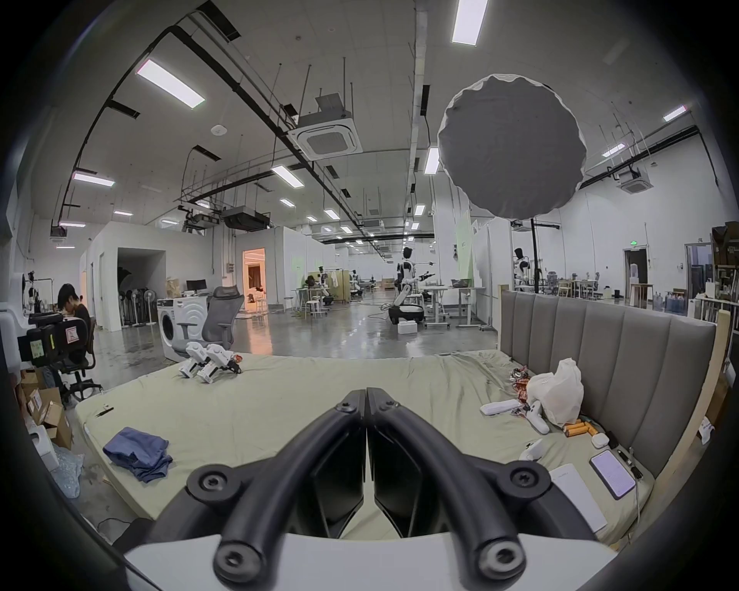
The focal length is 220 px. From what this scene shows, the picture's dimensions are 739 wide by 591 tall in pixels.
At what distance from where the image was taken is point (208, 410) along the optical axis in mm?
604

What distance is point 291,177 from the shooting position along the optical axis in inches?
172.08

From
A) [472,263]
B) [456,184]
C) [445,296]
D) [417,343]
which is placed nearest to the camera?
[456,184]

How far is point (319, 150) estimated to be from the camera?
10.636 ft

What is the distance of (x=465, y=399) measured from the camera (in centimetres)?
69.3

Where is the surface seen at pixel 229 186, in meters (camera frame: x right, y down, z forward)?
(-3.864, -3.009, 4.716)

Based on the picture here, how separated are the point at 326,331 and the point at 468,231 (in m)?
3.374

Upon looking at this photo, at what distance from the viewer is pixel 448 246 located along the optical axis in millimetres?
5785

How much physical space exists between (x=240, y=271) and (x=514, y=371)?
837.9 cm

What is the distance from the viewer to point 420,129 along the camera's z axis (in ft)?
15.664

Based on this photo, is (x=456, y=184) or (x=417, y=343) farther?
(x=417, y=343)

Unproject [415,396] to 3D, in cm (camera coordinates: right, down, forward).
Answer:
(17.3, 38.4, 77.3)

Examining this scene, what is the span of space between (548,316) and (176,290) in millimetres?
3482

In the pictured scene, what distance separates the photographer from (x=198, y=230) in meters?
6.213

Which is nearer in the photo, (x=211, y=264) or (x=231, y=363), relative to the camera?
(x=231, y=363)

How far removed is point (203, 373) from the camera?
82.9 cm

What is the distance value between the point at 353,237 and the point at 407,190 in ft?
8.504

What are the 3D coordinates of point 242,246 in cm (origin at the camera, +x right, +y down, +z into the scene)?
(-470.5, -184.7, 709.4)

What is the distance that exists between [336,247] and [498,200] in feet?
24.453

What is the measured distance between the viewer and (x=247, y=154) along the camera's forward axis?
5095mm

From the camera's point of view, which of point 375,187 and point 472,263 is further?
point 375,187

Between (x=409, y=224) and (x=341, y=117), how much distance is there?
212.70 inches

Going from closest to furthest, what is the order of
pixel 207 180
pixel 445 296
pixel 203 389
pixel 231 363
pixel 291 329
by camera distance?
pixel 203 389, pixel 231 363, pixel 291 329, pixel 445 296, pixel 207 180
